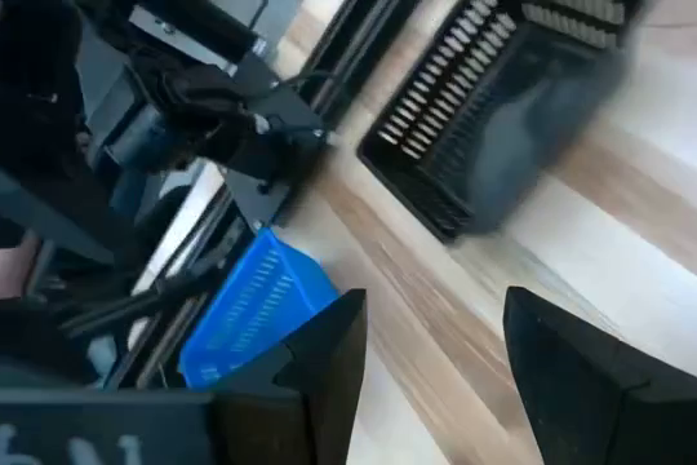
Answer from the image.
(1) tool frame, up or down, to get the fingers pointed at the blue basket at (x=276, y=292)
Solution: down
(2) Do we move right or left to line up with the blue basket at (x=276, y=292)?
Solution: left
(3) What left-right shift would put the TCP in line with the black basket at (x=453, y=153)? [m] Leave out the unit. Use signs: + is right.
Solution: +0.032
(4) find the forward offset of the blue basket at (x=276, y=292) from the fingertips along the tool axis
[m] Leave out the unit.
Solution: 0.237
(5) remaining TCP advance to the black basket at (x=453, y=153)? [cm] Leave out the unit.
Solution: 20.8
